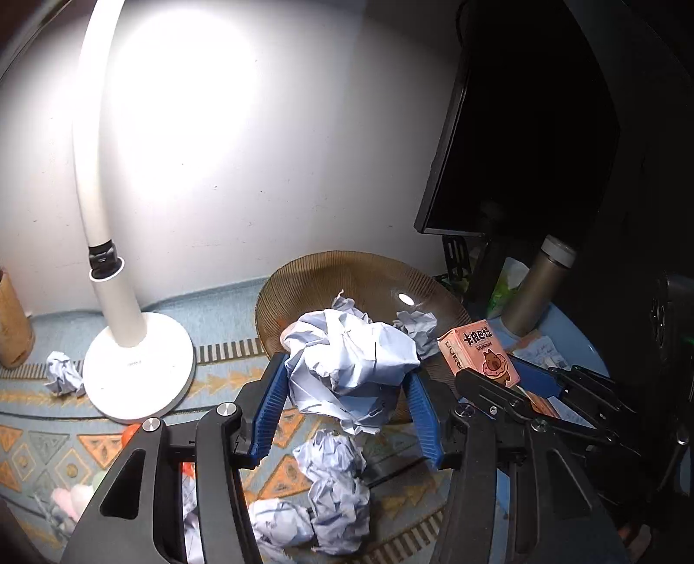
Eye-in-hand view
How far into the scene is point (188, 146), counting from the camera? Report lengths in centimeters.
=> 22.4 centimeters
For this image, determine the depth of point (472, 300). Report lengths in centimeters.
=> 41.1 centimeters
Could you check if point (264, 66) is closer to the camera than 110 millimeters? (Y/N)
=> N
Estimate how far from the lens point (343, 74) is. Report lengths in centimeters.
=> 24.0 centimeters
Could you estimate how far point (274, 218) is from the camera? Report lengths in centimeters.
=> 32.7 centimeters
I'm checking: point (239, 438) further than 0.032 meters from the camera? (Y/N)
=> Y
